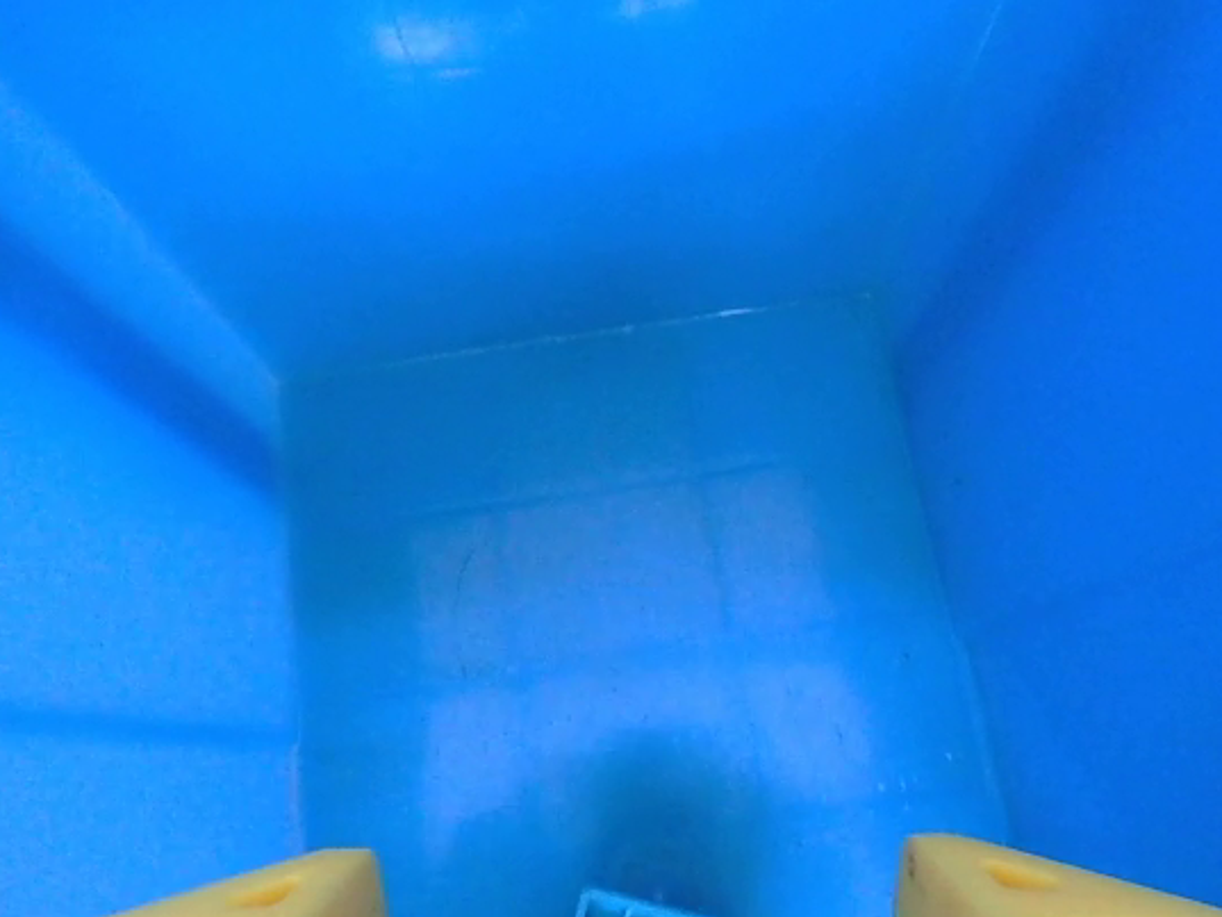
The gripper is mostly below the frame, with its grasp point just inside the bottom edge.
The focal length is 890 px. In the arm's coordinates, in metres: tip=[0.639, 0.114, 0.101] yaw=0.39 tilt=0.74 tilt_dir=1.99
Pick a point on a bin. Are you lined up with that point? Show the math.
Bin: pixel (1173, 456)
Going straight down, the gripper lands at: (648, 859)
Error right in the image: about 0.060 m
Error up in the image: about 0.044 m
Image right, in the arm's axes = (cos(yaw), sin(yaw)) = (cos(0.39), sin(0.39)) = (0.925, 0.380)
Image up, in the arm's axes = (-sin(yaw), cos(yaw)) = (-0.380, 0.925)
Move = error right * image right + error up * image up = 0.060 * (0.925, 0.380) + 0.044 * (-0.380, 0.925) = (0.039, 0.064) m
New position = tip + move = (0.639, 0.114) + (0.039, 0.064) = (0.678, 0.178) m
Distance to move = sqrt(0.039^2 + 0.064^2) = 0.075 m
Lined up (within 0.02 m)? 0.075 >= 0.02, so no
